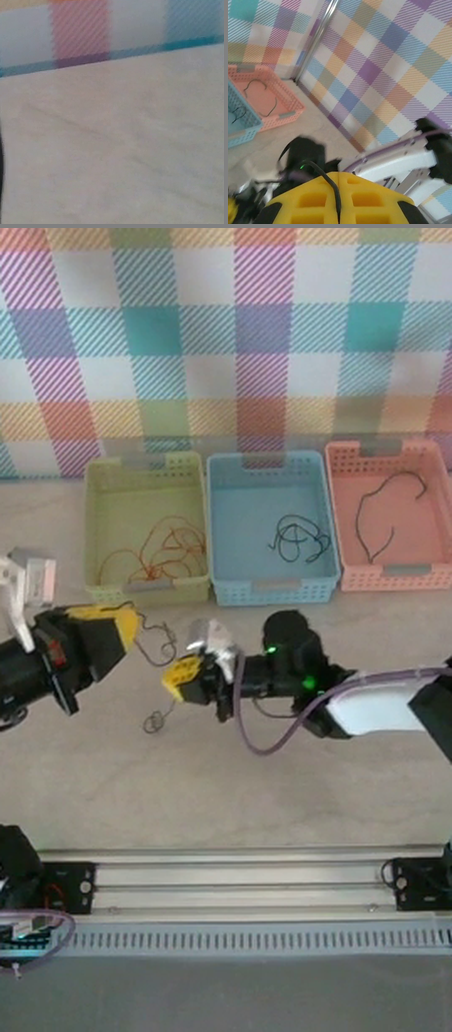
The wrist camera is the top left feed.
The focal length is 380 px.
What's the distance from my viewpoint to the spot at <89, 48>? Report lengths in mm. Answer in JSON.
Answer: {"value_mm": 612}
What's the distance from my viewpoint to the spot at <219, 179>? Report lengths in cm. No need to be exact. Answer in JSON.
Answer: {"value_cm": 34}
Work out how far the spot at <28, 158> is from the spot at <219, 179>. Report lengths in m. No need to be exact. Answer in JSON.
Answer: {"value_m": 0.17}
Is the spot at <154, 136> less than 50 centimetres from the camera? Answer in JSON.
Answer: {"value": true}
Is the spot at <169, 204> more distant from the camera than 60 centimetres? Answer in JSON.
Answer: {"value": false}
